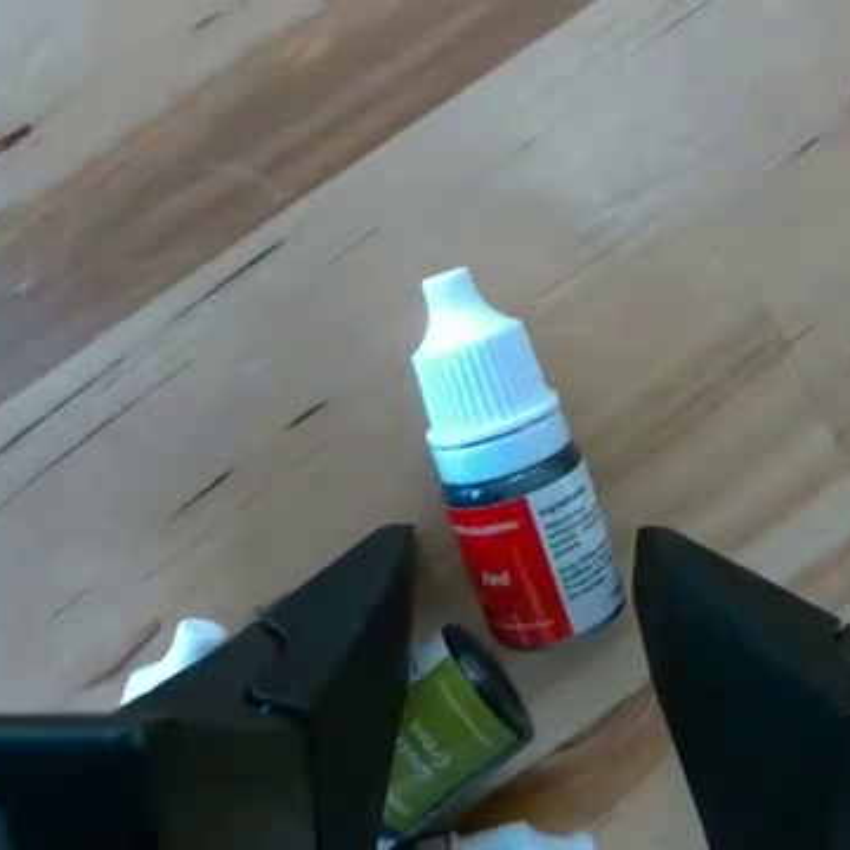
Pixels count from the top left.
Ranked by vertical place in the image, with rank 1 nearest the top edge, which of the red label seen at [511, 572] or the green-labelled bottle seen at [449, 733] has the higher-numbered rank? the green-labelled bottle
If you scatter-plot the objects' pixel coordinates on matplotlib's default y-up axes without inverting them, which of the red label seen at [511, 572] or the green-labelled bottle seen at [449, 733] is plotted lower? the red label
